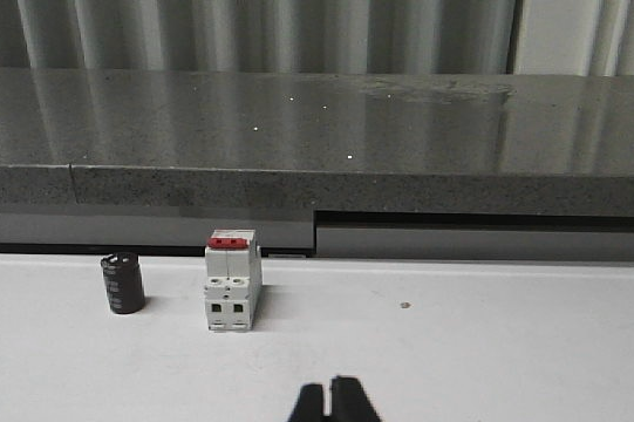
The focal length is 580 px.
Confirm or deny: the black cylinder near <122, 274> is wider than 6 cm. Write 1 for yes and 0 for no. 0
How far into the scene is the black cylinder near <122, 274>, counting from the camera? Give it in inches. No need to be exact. about 19 in
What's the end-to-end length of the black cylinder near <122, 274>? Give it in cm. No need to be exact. about 5 cm
